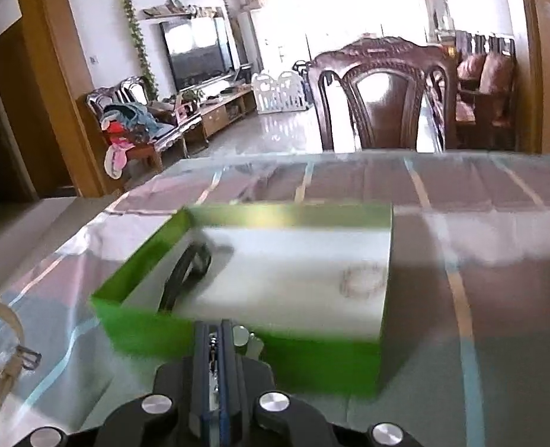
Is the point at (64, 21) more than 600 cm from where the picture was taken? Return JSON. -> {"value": false}
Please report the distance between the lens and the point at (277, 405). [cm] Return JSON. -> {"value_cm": 7.7}
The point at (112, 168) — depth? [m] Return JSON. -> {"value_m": 3.073}
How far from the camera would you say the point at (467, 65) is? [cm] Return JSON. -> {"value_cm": 276.9}
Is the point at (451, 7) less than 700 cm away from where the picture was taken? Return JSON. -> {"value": true}
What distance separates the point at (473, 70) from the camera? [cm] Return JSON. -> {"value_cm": 262.2}
